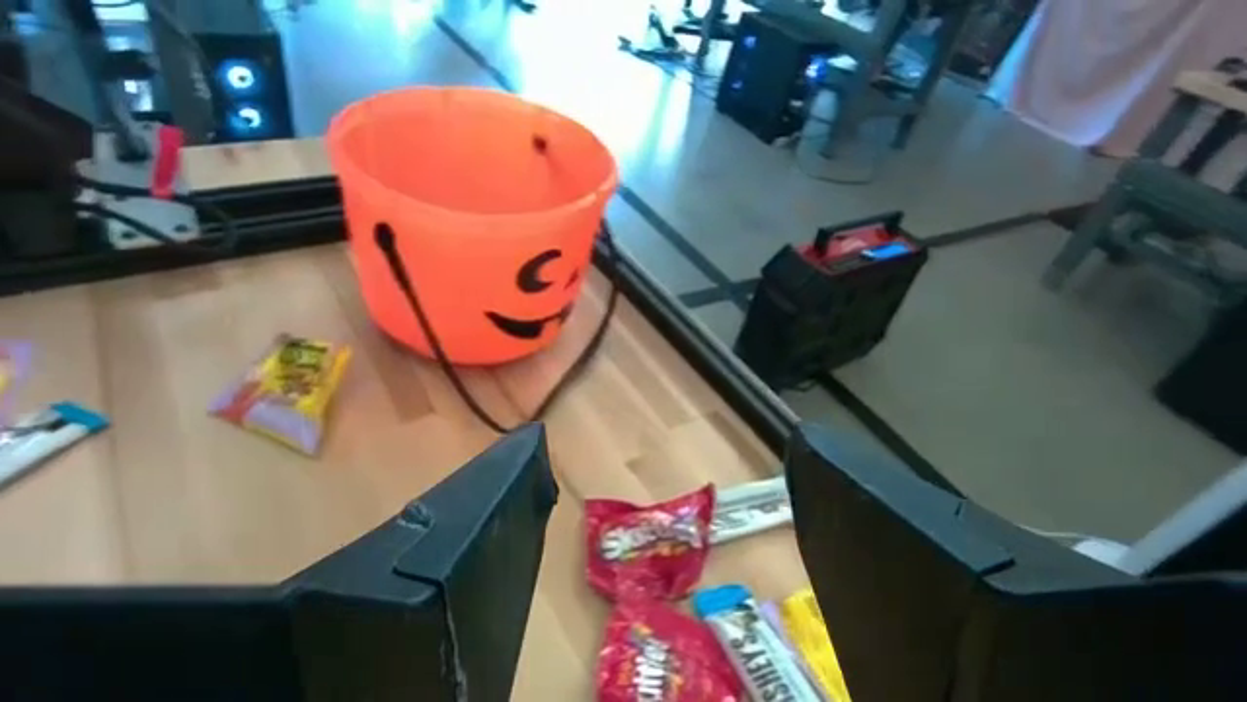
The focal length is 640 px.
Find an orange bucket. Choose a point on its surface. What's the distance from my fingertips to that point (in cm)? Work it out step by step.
Where the fingertips would meet: at (682, 453), depth ~ 10.9 cm
Orange bucket: at (476, 246), depth ~ 33.8 cm
Ahead = object depth - fingertip depth = 33.8 - 10.9 = 22.9 cm
Right of the fingertips ~ -8.7 cm
Down from the fingertips ~ -7.1 cm
Distance = sqrt(ahead**2 + right**2 + down**2) = sqrt(22.9**2 + (-8.7)**2 + (-7.1)**2) = 25.5 cm
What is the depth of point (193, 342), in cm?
40.4
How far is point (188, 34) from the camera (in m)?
1.510
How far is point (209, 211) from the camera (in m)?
0.464
